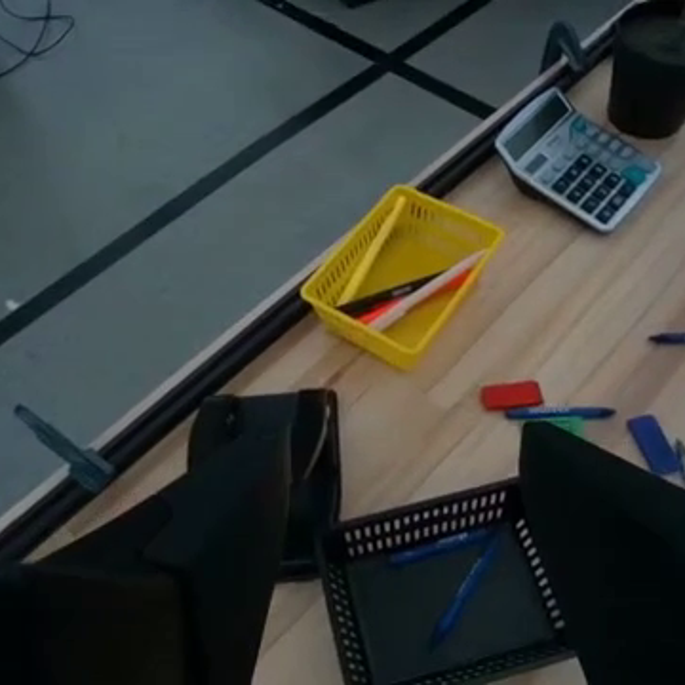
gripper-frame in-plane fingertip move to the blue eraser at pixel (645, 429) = right 215 millimetres; down 170 millimetres
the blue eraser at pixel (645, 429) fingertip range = 435 millimetres
